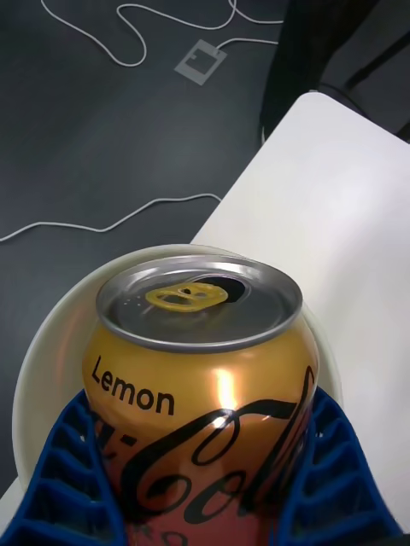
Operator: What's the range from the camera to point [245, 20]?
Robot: 166.2 cm
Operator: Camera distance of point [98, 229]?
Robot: 128.8 cm
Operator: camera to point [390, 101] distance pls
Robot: 155.2 cm
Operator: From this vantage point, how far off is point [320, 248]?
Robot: 52.0 cm
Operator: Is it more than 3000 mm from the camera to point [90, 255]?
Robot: No
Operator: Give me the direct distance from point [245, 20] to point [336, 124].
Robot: 146.7 cm
